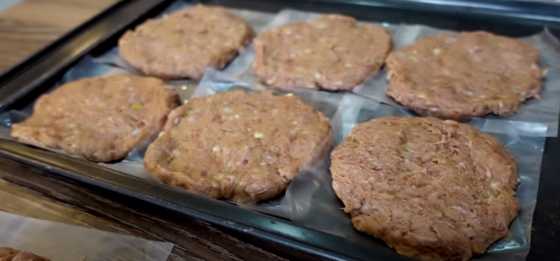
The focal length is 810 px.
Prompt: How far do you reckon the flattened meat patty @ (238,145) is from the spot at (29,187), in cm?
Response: Straight line: 11.7 cm.

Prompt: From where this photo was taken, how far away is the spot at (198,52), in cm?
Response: That's 52.8 cm.

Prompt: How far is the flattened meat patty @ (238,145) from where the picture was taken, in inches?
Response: Roughly 17.6 in from the viewpoint.

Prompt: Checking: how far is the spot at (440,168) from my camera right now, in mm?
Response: It's about 415 mm away.

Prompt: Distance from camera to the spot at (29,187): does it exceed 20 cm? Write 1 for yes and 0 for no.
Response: 1

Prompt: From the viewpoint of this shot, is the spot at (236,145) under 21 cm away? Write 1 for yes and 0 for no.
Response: 0

